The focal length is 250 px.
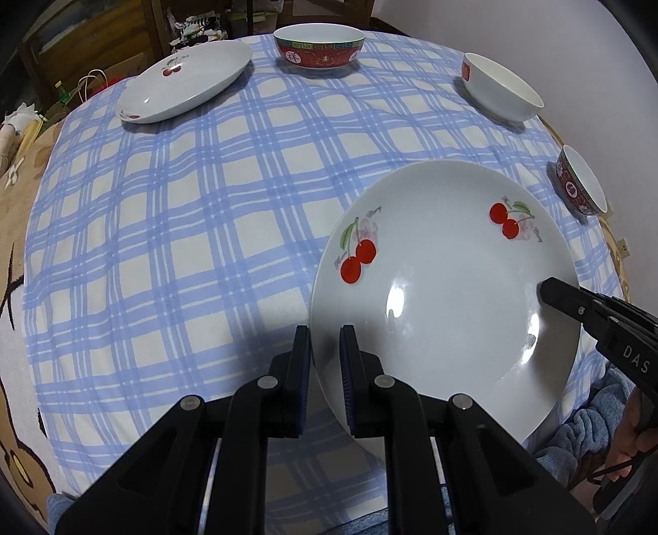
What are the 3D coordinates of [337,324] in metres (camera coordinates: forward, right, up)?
(0.128, 0.006, -0.029)

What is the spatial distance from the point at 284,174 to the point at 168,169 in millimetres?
106

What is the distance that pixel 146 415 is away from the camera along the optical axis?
12.0 cm

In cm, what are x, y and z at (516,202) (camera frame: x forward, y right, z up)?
(13.7, 13.4, 4.6)

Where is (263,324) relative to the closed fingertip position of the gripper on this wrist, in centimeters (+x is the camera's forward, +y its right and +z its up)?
(2.1, -3.9, 0.0)

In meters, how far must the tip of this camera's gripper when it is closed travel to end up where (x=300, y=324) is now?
0.03

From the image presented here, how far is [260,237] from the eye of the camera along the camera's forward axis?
167mm

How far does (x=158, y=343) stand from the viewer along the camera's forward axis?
0.14 m

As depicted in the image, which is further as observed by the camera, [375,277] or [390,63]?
[390,63]

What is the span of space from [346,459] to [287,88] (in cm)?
33.0

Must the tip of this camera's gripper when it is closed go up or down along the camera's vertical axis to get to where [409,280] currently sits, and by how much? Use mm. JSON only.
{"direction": "up", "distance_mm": 27}

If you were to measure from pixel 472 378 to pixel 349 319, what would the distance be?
9.5 cm

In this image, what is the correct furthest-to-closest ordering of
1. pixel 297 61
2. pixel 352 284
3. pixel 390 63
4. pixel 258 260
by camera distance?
pixel 390 63 → pixel 297 61 → pixel 258 260 → pixel 352 284

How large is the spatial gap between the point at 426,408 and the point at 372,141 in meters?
0.21

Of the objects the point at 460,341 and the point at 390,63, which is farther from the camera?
the point at 390,63

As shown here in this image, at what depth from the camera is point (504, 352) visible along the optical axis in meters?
0.14

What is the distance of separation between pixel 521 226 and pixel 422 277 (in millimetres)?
89

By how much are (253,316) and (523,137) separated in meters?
0.43

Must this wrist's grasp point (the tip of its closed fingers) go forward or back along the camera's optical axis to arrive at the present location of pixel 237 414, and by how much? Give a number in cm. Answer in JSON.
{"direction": "back", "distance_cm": 7.0}

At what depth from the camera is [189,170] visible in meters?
0.18

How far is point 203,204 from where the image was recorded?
169mm

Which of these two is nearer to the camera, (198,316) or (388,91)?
(198,316)

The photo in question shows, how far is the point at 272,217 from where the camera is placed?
0.17 m

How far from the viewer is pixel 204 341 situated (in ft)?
0.47

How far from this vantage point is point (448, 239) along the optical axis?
155 millimetres

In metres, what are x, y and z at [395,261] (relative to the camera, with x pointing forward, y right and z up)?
(0.152, 0.042, 0.004)

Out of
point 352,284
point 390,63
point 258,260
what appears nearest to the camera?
point 352,284
